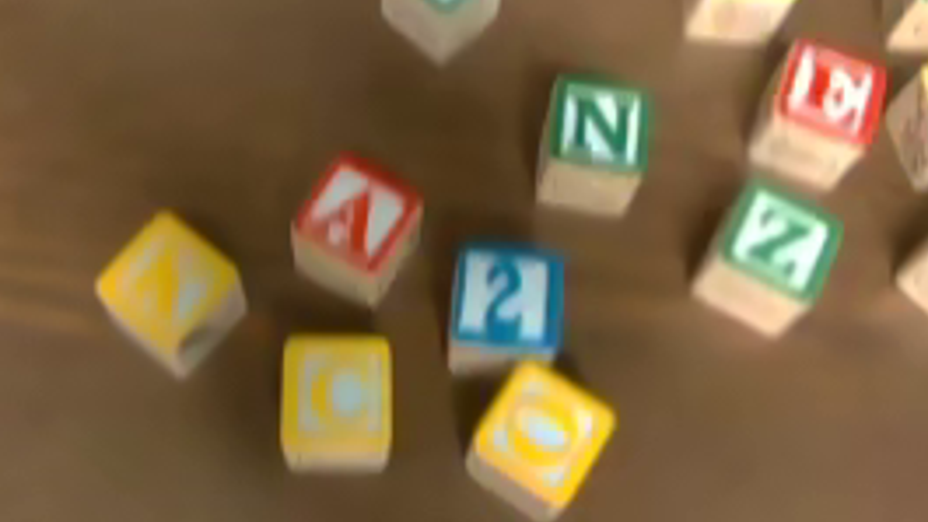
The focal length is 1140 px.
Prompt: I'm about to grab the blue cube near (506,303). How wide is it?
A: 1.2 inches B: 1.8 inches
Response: A

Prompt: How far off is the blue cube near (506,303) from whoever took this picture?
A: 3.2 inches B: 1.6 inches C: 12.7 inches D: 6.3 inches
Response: C

